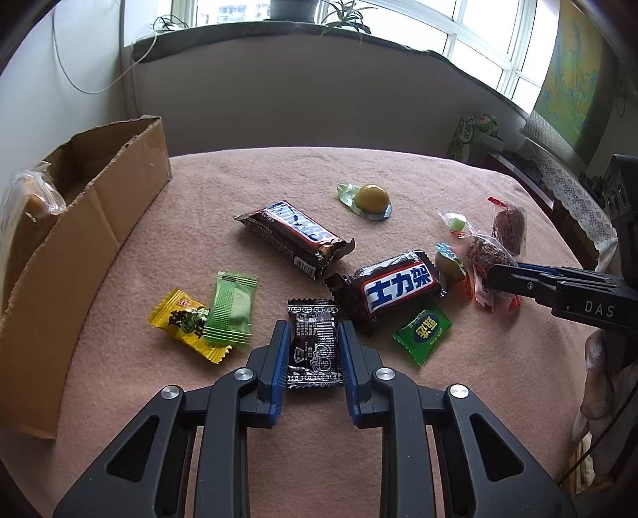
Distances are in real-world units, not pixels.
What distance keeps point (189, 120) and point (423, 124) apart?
0.742 m

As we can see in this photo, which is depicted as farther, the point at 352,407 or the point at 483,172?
the point at 483,172

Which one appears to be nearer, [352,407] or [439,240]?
[352,407]

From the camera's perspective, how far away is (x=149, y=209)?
170mm

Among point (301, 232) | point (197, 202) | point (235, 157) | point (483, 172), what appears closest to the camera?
point (301, 232)

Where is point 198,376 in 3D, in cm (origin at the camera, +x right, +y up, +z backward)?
(-5.7, -5.5, -10.2)

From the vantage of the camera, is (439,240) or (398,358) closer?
(398,358)

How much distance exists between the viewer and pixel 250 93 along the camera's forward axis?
510mm

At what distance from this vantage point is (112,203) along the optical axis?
11.8cm

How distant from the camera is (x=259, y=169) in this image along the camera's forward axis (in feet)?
0.712

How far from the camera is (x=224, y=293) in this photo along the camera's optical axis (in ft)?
0.413

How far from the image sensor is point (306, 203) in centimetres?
19.4

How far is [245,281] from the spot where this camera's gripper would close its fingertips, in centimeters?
4.8

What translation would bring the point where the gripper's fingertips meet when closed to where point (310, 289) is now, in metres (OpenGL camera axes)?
(-0.002, 0.021, -0.014)

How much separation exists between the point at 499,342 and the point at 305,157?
248mm

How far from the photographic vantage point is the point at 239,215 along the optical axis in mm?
175

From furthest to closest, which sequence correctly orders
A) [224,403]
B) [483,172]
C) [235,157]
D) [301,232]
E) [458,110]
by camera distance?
1. [458,110]
2. [483,172]
3. [235,157]
4. [301,232]
5. [224,403]

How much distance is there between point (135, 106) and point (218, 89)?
24.4 cm

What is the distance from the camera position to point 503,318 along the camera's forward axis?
14.5cm

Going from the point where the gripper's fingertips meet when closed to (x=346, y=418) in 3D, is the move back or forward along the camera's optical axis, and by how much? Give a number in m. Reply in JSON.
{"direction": "back", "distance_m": 0.031}

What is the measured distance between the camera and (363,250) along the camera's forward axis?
0.557 ft

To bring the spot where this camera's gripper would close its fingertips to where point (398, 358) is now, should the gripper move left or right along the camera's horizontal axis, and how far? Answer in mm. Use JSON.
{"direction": "right", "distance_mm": 46}

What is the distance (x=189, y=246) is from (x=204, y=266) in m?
0.022

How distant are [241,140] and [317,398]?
2.261 feet

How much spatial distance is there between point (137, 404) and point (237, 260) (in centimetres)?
10.6

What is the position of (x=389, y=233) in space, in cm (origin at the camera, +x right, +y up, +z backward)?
(5.9, 2.5, -18.5)

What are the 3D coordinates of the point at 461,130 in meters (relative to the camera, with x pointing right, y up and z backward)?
(0.554, 0.510, -0.702)
